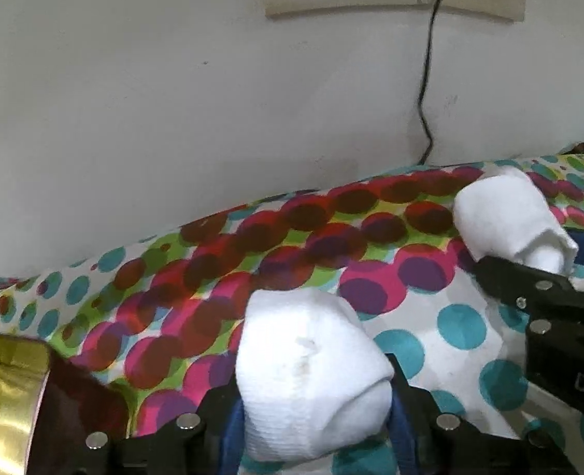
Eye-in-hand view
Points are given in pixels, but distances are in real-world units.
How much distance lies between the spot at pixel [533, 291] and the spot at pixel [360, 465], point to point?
8.9 cm
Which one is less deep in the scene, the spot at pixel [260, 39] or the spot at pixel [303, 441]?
the spot at pixel [303, 441]
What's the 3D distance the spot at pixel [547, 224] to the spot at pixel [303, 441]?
13.0 cm
